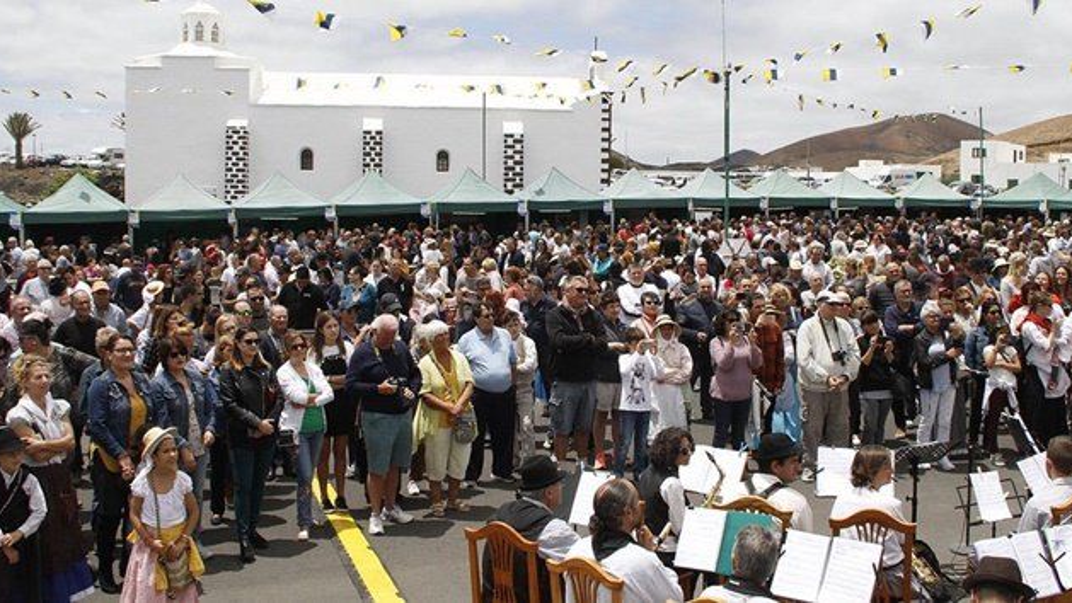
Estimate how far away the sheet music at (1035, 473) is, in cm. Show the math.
Edges: (1027, 457), (1040, 492)
Real size: about 21.1 cm
Size in the image = sqrt((1040 - 1027)^2 + (492 - 457)^2) = 37 px
Focal length: about 1240 px
Depth = focal length * real size / size in the image = 1240 * 21.1 / 37 = 707.1 cm
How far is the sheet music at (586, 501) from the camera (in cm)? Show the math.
Edges: (600, 471), (570, 523)
Real size: about 30.8 cm
Size in the image = sqrt((600 - 570)^2 + (523 - 471)^2) = 60 px
Depth = focal length * real size / size in the image = 1240 * 30.8 / 60 = 636.5 cm
